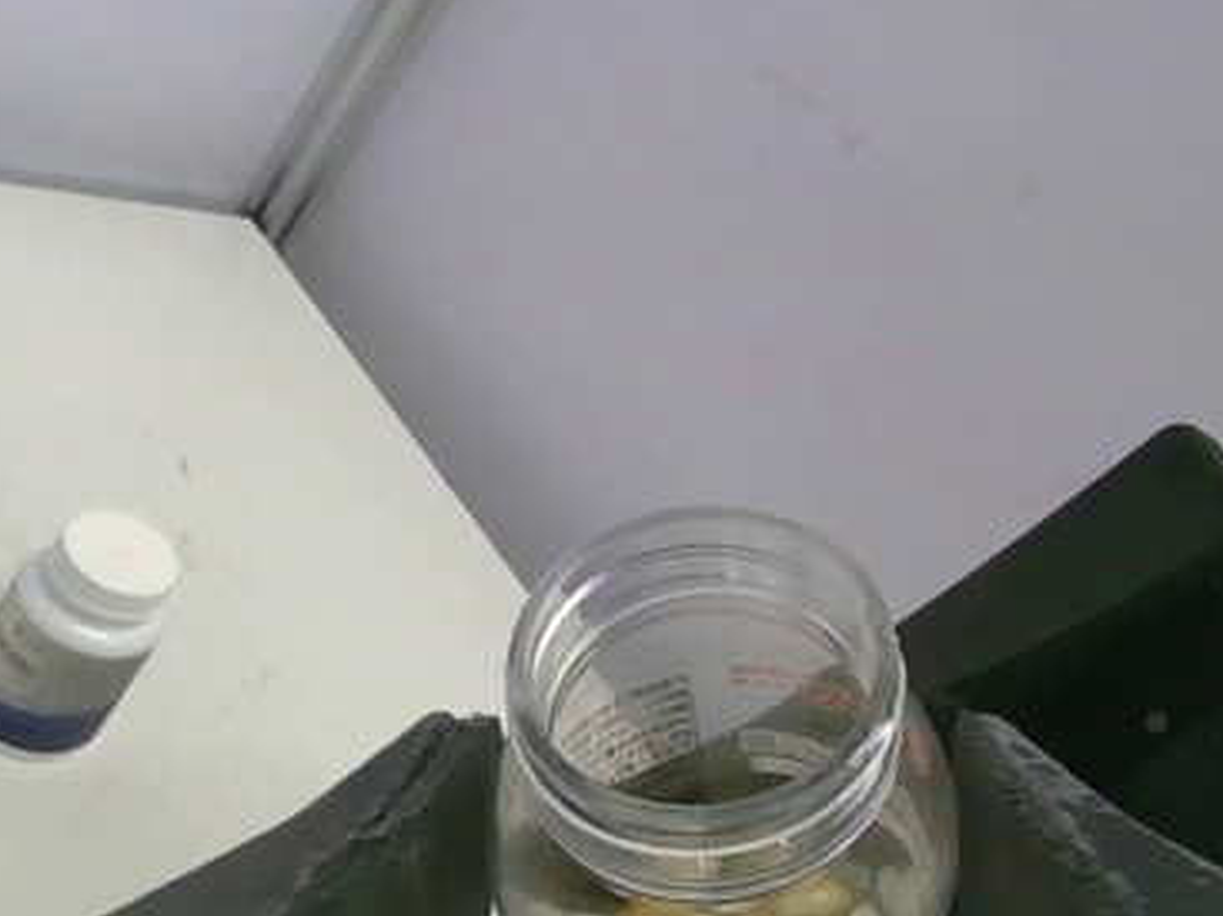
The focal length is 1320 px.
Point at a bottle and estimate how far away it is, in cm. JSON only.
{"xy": [726, 787], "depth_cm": 12.6}
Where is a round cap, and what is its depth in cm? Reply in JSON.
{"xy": [108, 563], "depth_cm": 43.0}
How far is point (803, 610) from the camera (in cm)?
12.6
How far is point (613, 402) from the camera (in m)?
0.74
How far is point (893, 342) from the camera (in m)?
0.66
